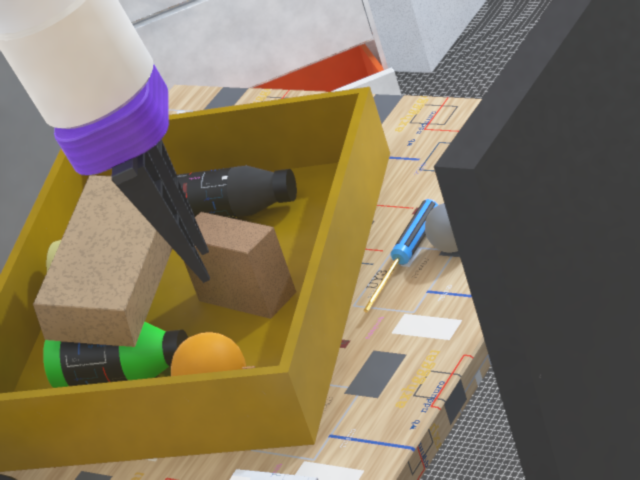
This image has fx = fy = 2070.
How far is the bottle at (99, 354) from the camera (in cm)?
179.2
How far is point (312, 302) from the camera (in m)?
1.651
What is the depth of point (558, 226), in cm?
97.6
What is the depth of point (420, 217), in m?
1.796
